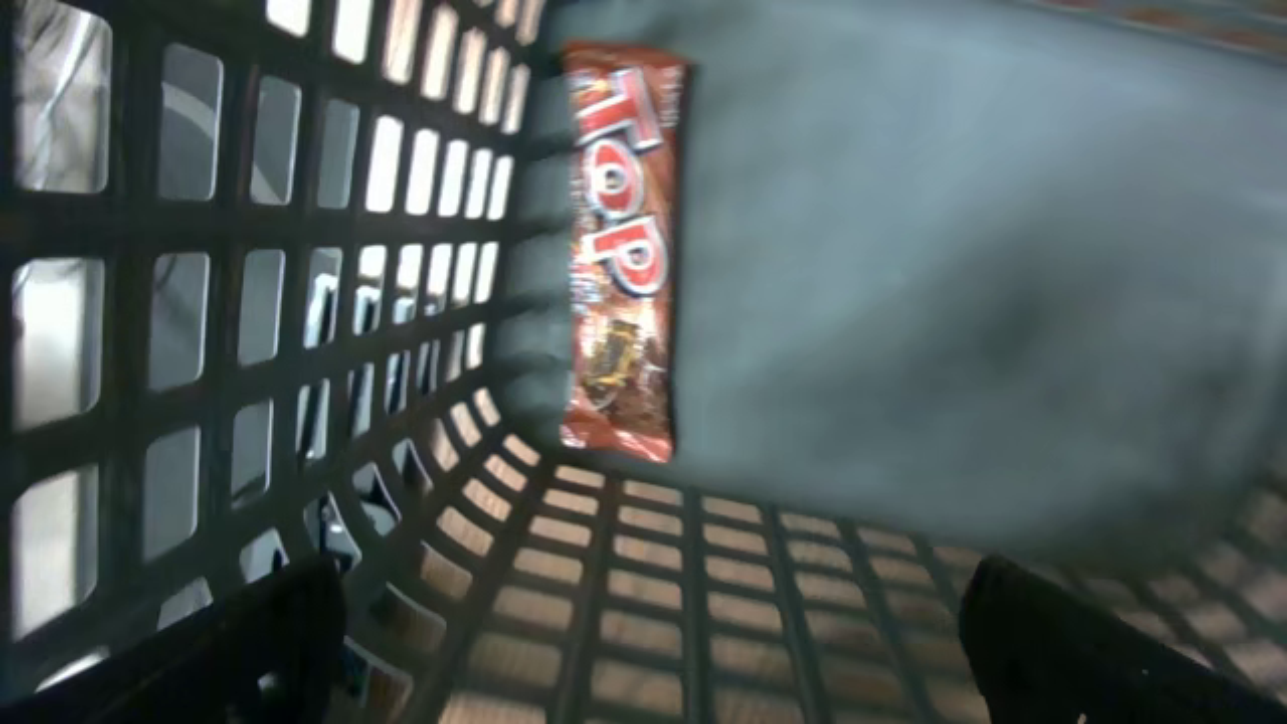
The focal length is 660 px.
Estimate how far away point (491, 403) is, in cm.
29.4
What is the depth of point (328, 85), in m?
0.148
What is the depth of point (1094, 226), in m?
0.286
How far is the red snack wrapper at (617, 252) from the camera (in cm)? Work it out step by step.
Real span ≈ 17.0 cm
Opposite edges: (609, 447), (627, 47)
Span in the image = √((627 - 609)² + (447 - 47)²) = 400 px
Distance from the camera = focal length · real span / span in the image = 660 · 17.0 / 400 = 28.1 cm
